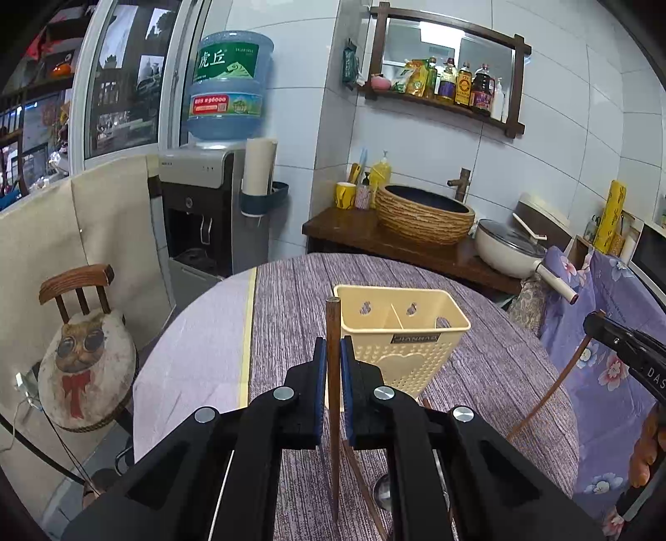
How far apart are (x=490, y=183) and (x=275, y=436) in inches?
49.71

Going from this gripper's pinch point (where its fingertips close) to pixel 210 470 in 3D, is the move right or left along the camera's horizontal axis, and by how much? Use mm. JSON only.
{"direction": "left", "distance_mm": 31}

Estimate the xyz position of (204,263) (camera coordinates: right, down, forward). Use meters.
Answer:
(-0.474, -0.059, 0.851)

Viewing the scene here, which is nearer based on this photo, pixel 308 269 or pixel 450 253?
pixel 308 269

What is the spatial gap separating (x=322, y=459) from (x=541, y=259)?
2.772 feet

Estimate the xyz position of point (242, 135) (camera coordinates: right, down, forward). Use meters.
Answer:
(-0.295, -0.465, 0.690)

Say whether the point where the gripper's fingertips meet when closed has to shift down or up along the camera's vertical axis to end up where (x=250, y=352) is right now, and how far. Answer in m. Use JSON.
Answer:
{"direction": "down", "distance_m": 0.076}

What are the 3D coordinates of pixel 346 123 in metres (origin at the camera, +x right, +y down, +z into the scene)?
(0.055, -0.668, 0.951)

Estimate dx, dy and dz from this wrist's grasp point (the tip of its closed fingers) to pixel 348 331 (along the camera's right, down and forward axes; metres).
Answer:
(0.013, 0.009, 0.085)

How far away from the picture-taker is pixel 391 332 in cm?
22.2

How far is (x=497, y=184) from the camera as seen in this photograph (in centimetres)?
94.8

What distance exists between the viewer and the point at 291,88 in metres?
0.687

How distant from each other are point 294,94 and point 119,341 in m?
0.895

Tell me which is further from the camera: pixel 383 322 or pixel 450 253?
pixel 450 253

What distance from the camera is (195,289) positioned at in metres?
0.857

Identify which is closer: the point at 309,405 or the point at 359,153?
the point at 309,405

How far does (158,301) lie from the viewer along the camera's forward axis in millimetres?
861

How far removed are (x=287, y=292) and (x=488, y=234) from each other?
25.90 inches

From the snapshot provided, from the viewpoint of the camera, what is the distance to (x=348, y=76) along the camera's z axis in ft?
2.310

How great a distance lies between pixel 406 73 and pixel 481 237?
0.750m

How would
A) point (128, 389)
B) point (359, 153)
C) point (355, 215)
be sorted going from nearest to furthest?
1. point (128, 389)
2. point (355, 215)
3. point (359, 153)

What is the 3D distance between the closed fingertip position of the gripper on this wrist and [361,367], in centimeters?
3.9

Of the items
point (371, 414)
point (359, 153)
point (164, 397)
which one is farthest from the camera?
point (359, 153)

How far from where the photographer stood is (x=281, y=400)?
0.229 feet

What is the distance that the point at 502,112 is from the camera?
729mm

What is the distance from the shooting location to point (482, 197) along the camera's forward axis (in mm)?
1004

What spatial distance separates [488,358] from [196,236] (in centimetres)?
92.6
